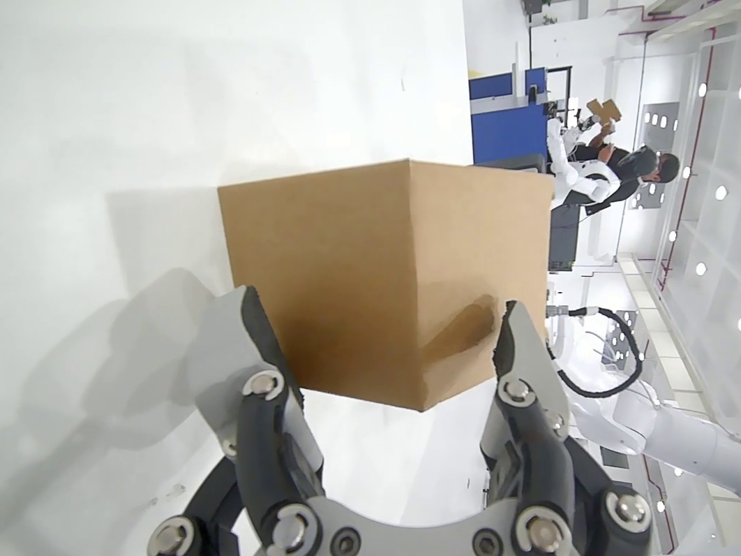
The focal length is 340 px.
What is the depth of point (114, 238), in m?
0.092
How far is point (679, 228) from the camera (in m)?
5.857
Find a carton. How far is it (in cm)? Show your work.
Pixel: (374, 272)
Edges: (381, 163), (417, 411)
Span in pixels = √((417 − 381)² + (411 − 163)²) = 251 px
Actual span ≈ 7.9 cm
Distance = focal length × actual span ÷ span in pixels = 340 × 7.9 ÷ 251 = 10.7 cm
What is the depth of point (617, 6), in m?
5.078
